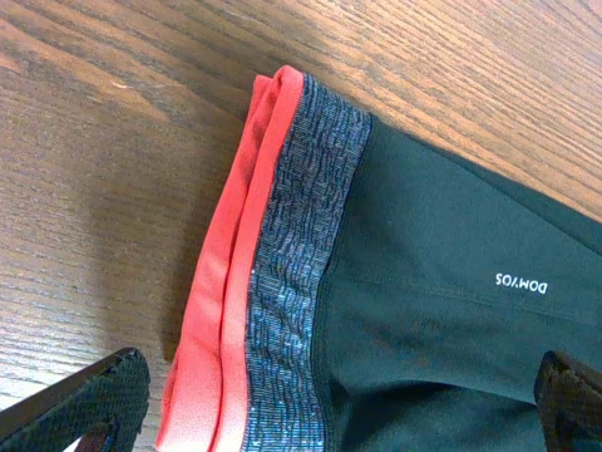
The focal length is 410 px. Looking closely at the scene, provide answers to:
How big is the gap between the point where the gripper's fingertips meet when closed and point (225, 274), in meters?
0.083

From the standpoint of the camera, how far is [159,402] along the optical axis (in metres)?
0.180

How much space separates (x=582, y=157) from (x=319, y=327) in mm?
247

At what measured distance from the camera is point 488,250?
235 mm

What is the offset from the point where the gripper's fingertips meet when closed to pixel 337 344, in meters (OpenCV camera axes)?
(0.011, 0.025, 0.105)

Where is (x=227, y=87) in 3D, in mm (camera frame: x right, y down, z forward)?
(-36, -70, 208)

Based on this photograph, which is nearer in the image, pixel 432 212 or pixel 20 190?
pixel 20 190

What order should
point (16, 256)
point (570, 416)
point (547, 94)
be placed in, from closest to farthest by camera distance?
point (570, 416) → point (16, 256) → point (547, 94)

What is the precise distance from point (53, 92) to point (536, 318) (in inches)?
11.33

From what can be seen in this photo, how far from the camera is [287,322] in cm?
18.0

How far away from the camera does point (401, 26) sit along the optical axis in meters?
0.249

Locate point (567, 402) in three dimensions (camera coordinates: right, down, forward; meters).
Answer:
(0.054, 0.036, 0.077)

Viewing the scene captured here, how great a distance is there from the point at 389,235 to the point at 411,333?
5.4 centimetres

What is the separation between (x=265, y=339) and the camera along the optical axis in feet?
0.562

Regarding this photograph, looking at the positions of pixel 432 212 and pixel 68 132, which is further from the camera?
pixel 432 212

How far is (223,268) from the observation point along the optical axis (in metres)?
0.168

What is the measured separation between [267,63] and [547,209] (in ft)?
0.683

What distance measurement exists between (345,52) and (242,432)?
7.90 inches

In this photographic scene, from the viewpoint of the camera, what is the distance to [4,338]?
167 millimetres

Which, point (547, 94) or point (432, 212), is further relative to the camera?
point (547, 94)

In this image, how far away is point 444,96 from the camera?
0.831 feet

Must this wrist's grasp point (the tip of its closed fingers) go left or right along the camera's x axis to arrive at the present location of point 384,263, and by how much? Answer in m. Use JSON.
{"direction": "right", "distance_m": 0.037}

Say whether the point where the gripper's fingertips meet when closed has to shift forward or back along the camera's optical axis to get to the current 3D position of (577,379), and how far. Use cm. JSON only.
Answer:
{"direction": "back", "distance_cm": 2.1}

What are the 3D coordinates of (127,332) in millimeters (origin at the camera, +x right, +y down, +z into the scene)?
(-74, 45, 180)

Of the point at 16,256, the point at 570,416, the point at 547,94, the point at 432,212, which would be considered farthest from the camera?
the point at 547,94

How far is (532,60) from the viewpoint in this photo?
28.6 centimetres
